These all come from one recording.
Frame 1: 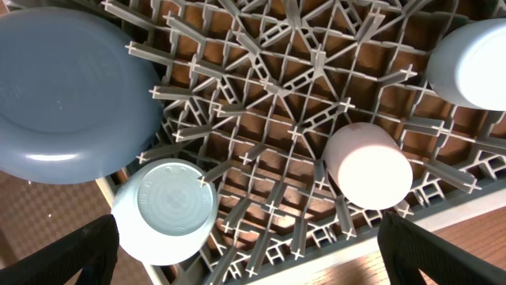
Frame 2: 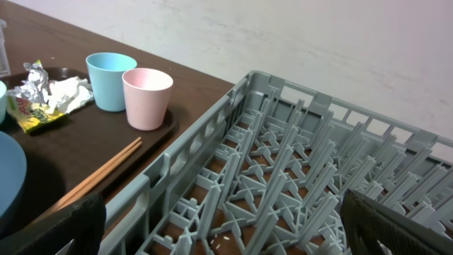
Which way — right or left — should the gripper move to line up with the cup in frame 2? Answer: left
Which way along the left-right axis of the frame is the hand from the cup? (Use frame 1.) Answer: left
